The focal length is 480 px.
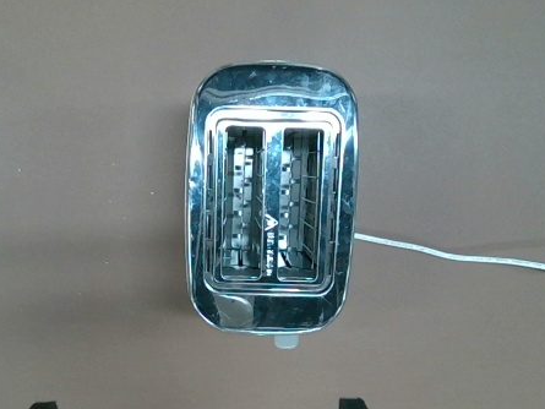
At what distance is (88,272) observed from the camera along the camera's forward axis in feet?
1.97

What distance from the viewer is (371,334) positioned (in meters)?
0.63

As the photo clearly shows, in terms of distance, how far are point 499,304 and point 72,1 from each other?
0.67 m

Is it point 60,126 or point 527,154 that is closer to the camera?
point 60,126

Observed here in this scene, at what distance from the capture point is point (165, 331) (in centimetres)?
61.4

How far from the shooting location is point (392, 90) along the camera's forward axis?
60.9 centimetres

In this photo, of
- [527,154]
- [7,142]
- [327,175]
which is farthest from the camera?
[527,154]

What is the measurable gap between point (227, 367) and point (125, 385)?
141 millimetres

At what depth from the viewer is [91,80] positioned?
1.911 ft

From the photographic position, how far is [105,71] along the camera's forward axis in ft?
1.91

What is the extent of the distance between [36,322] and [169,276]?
19.3 centimetres

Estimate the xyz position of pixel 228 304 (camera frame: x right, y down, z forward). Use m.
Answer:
(-0.041, 0.093, 0.433)

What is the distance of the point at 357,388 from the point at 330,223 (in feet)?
1.03

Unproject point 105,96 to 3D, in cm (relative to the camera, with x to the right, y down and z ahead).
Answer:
(-20.9, -13.5, 58.5)

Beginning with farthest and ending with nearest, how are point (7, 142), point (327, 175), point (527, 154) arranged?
point (527, 154), point (7, 142), point (327, 175)

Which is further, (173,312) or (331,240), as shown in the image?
(173,312)

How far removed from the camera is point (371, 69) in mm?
605

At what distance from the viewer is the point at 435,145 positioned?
0.62 metres

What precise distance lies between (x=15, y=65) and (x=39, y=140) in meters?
0.10

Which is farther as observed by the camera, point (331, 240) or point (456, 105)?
point (456, 105)

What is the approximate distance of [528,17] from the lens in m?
0.61

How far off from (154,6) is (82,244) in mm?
311

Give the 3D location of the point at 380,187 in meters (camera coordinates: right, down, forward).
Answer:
(0.135, -0.020, 0.618)
